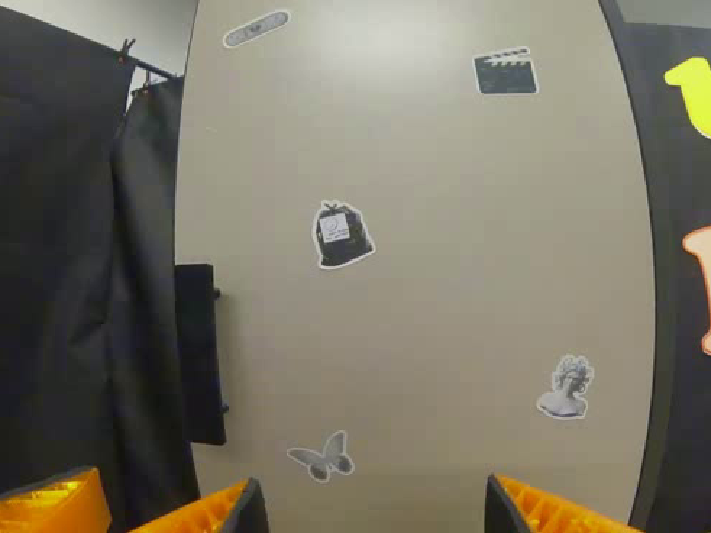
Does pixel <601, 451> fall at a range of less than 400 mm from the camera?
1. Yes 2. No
1. Yes
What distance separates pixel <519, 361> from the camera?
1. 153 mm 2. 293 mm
2. 293 mm
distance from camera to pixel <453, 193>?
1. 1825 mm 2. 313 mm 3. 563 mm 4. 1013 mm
2. 313 mm
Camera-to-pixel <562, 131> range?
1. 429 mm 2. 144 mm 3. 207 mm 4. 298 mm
4. 298 mm
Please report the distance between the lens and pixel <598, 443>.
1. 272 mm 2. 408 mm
1. 272 mm
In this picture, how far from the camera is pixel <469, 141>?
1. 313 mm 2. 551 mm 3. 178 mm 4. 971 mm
1. 313 mm
